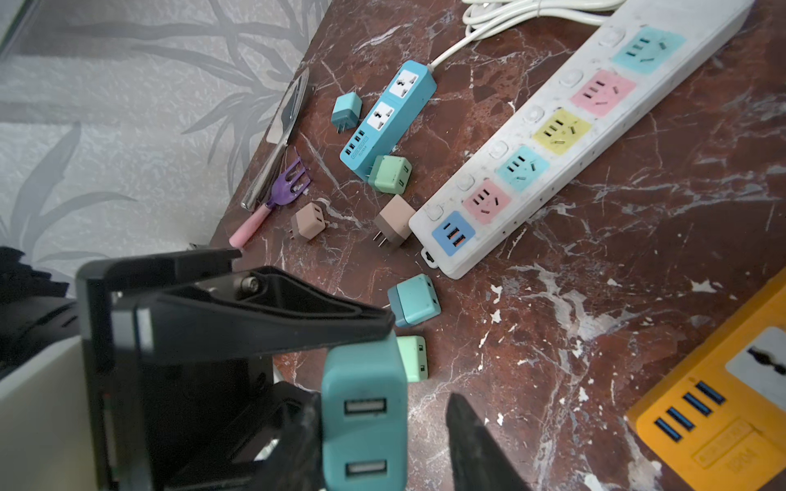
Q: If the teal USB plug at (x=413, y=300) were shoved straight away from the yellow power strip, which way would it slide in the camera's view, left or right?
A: left
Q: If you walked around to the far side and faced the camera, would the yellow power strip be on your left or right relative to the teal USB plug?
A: left
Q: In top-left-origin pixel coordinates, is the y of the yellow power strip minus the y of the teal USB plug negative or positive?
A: positive
